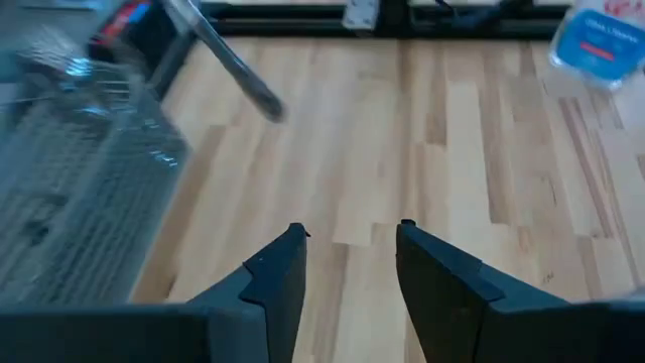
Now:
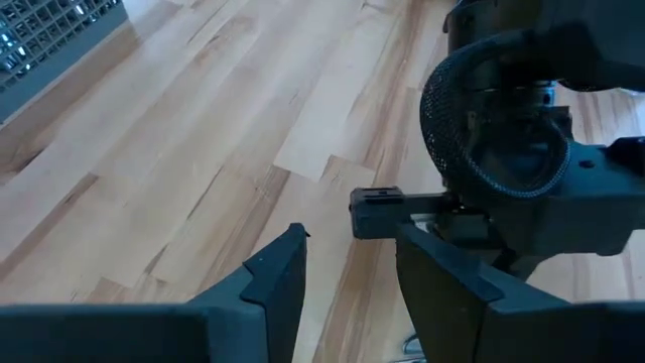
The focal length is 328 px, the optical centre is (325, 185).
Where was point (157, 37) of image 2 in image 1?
[218, 162]
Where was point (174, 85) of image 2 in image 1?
[244, 199]
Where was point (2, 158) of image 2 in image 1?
[155, 290]
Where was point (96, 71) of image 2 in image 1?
[187, 204]
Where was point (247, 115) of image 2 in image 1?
[303, 208]
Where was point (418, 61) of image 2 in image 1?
[419, 117]
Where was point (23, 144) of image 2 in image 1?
[163, 276]
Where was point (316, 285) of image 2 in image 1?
[391, 330]
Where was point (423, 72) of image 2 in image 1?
[425, 127]
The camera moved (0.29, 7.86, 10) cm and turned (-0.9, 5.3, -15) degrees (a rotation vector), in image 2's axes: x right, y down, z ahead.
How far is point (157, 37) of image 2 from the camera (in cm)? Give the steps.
In image 1: (218, 162)
Lens distortion: small
With the camera's turn undone = (218, 162) rotated by (0.9, -5.3, 15) degrees = (194, 124)
Disparity in y = 124 - 37 = 87 px
Pixels from centre = 124 - 185 = -61 px
Depth = (focal length · move down - pixels from centre · move ahead) / disparity = (328 · 7.86 - (-61) · 10) / 87 = (2578.08 - (-610)) / 87 = 3188.08 / 87 = 36.6 cm
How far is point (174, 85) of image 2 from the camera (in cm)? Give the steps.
In image 1: (244, 199)
Lens distortion: small
With the camera's turn undone = (244, 199) rotated by (0.9, -5.3, 15) degrees = (211, 168)
Disparity in y = 168 - 85 = 83 px
Pixels from centre = 168 - 185 = -17 px
Depth = (focal length · move down - pixels from centre · move ahead) / disparity = (328 · 7.86 - (-17) · 10) / 83 = (2578.08 - (-170)) / 83 = 2748.08 / 83 = 33.1 cm
